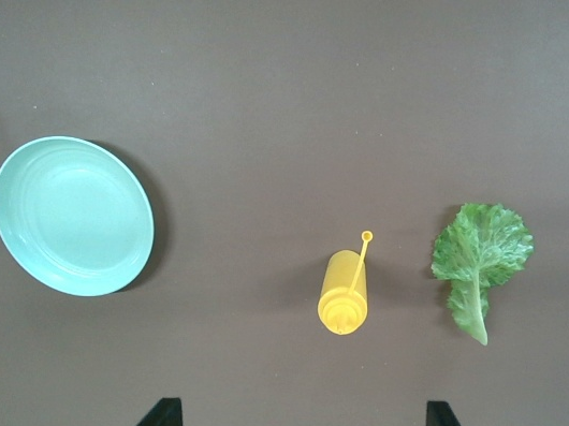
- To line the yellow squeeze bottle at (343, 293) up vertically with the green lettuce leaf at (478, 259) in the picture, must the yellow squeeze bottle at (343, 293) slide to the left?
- No.
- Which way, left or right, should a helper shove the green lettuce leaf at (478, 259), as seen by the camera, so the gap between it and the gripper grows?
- Right.
